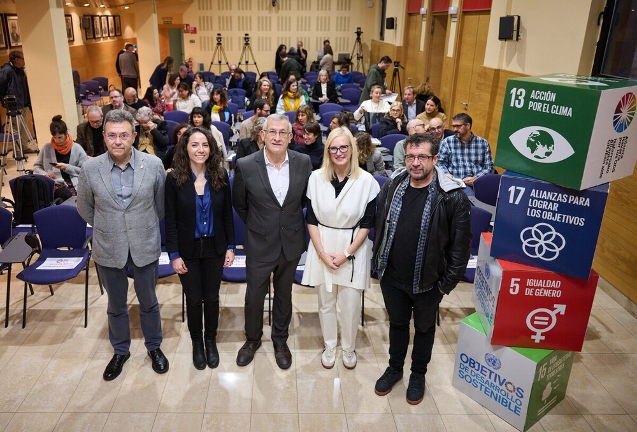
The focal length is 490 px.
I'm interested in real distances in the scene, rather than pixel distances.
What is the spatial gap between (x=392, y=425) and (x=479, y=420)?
61 cm

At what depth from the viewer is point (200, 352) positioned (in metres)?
3.69

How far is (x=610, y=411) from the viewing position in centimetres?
337

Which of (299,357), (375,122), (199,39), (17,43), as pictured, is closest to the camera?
(299,357)

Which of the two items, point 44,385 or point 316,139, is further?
point 316,139

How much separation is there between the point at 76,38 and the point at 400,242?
15.4 metres

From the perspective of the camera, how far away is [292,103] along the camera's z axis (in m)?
7.91

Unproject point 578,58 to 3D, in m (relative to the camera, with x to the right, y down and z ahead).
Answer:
(2.81, -1.70, 5.27)

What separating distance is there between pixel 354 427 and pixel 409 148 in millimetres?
1829

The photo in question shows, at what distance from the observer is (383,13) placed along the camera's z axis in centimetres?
1631

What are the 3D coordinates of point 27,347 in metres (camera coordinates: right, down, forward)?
(-2.32, 1.05, 3.88)

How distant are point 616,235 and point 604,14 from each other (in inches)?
89.8

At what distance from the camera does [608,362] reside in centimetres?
388

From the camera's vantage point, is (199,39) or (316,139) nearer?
(316,139)

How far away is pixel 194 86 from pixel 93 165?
7873 mm

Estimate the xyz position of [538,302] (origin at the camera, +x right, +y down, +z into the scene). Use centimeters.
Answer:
(137, 54, 305)

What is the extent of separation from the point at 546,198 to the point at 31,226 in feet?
15.3

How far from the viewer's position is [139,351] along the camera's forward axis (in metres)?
3.87

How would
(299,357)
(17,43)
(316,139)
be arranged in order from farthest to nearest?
(17,43)
(316,139)
(299,357)

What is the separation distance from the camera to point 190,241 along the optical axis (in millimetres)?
3295

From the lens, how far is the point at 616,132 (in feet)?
8.85

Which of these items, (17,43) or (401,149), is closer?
(401,149)

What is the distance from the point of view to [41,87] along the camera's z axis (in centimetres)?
827
